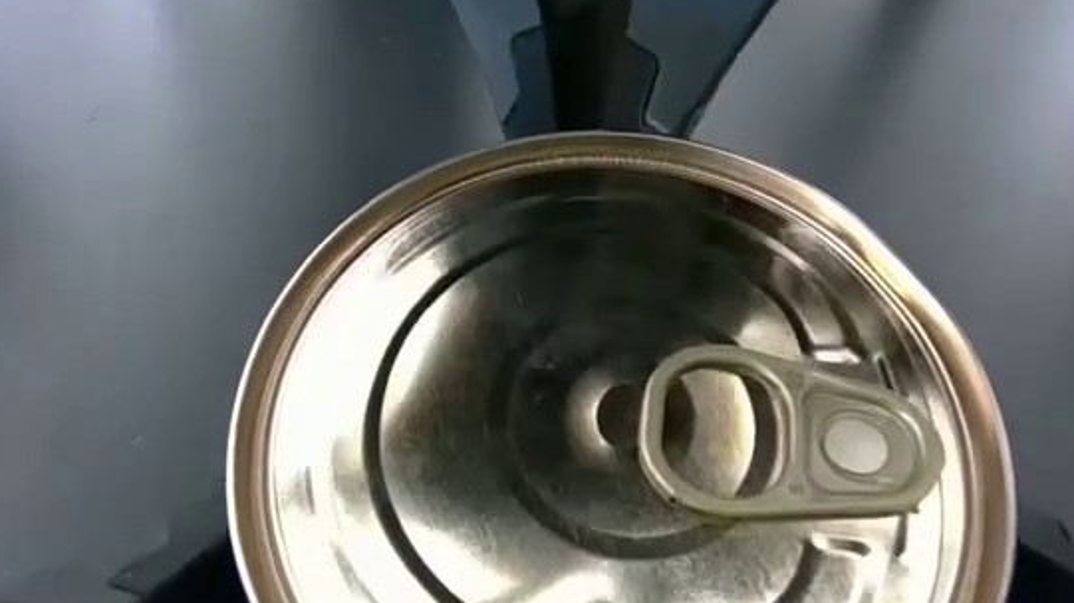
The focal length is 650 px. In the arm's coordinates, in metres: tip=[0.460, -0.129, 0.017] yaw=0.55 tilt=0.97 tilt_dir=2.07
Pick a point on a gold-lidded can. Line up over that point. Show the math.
Gold-lidded can: at (618, 427)
Spot straight below the gripper: (593, 465)
Error right in the image: about -0.002 m
Error up in the image: about -0.011 m (as if seen from straight overhead; perspective puts the point's pixel above the landing spot)
Image right, in the arm's axes = (cos(yaw), sin(yaw)) = (cos(0.55), sin(0.55)) = (0.853, 0.523)
Image up, in the arm's axes = (-sin(yaw), cos(yaw)) = (-0.523, 0.853)
Move = error right * image right + error up * image up = -0.002 * (0.853, 0.523) + (-0.011) * (-0.523, 0.853) = (0.004, -0.010) m
Target = tip + move = (0.460, -0.129) + (0.004, -0.010) = (0.464, -0.139) m
Distance to move = sqrt(0.004^2 + (-0.010)^2) = 0.011 m
Already lined up (within 0.02 m)? 0.011 < 0.02, so yes
